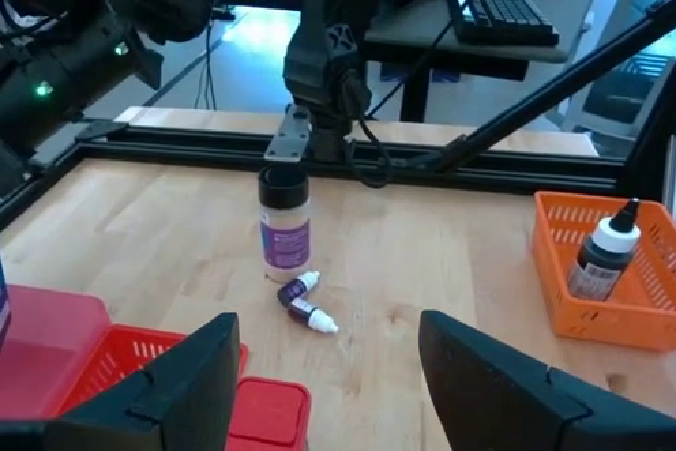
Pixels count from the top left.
Does the dropper bottle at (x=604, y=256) lie more than 200 mm away from the gripper's fingertips in a direct line?
=> Yes.
Along the image's horizontal axis, which side of the jaws does the basket at (x=658, y=311) fall on?
=> Right.
